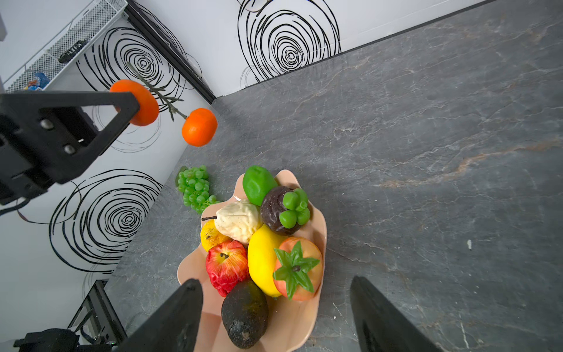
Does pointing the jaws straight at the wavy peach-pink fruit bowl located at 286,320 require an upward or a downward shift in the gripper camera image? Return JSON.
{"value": "down"}
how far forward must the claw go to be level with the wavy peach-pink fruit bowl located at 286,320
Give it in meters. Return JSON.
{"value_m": 0.074}
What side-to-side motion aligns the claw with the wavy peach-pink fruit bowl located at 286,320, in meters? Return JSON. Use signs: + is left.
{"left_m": -0.015}
